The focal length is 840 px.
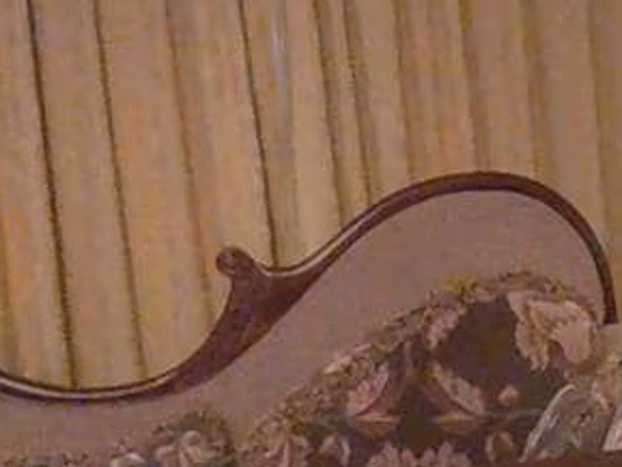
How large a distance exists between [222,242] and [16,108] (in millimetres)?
637

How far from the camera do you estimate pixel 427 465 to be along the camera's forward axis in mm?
1453

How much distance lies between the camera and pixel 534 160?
235.3 centimetres

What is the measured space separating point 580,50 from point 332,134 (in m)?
0.748

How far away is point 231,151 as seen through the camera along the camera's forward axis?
229.2 cm

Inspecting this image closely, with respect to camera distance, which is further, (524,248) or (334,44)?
(334,44)

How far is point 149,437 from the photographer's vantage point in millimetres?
1584

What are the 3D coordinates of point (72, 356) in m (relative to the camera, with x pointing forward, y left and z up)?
(2.325, 0.638, -0.333)

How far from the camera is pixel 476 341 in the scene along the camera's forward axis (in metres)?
1.515

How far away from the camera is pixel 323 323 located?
175.0 centimetres

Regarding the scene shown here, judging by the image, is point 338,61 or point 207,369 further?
point 338,61

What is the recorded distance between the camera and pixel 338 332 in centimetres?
171.8

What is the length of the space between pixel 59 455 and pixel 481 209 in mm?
974

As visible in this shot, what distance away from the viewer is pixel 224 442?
63.32 inches

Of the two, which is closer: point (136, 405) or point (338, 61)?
point (136, 405)

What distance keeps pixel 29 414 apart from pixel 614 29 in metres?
1.826

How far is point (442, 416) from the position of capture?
4.872ft

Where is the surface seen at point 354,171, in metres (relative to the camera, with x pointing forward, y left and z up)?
(2.320, -0.122, 0.170)

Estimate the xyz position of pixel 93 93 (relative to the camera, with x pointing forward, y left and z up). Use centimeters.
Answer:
(231.1, 56.8, 36.7)

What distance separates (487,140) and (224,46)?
0.762 m

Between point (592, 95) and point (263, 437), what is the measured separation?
143.9 cm
